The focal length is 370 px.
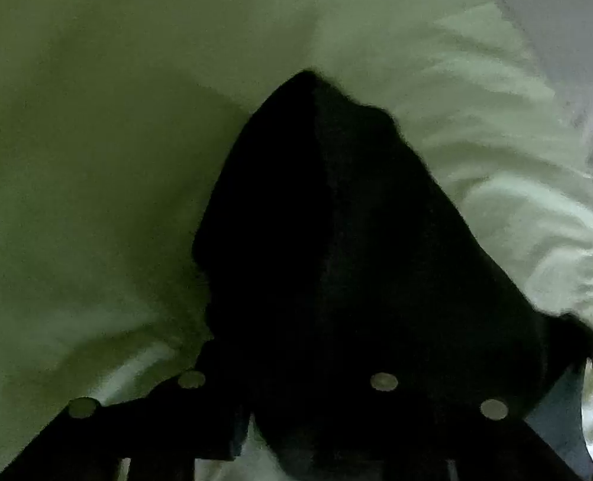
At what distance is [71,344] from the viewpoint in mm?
100

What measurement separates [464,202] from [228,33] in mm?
193

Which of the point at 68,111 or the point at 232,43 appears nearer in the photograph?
the point at 68,111

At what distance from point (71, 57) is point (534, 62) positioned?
0.536 meters

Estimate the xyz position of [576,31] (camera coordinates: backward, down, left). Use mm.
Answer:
(-317, -267, -375)

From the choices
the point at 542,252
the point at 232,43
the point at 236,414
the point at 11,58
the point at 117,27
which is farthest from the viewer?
the point at 542,252

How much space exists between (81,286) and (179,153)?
62 mm

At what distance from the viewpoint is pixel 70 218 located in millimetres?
106

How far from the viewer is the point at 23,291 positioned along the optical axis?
93 millimetres

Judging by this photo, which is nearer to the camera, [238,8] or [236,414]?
[236,414]

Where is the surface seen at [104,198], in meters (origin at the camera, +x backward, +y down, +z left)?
(-0.114, -0.014, 0.067)

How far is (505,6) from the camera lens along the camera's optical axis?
0.347 meters

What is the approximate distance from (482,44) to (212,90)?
34.1cm

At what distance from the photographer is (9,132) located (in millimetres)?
96

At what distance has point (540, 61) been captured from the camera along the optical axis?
15.12 inches

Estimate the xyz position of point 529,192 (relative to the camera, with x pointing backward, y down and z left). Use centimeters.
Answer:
(-30.8, -4.4, -23.2)

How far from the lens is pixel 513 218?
285 millimetres

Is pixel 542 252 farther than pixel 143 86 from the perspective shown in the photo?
Yes

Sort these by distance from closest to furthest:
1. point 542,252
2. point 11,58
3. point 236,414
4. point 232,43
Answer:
point 236,414 < point 11,58 < point 232,43 < point 542,252

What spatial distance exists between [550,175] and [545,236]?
0.276 ft

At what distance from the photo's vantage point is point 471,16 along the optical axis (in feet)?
1.055

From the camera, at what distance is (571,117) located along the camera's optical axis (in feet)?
1.399

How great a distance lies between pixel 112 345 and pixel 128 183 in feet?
0.188
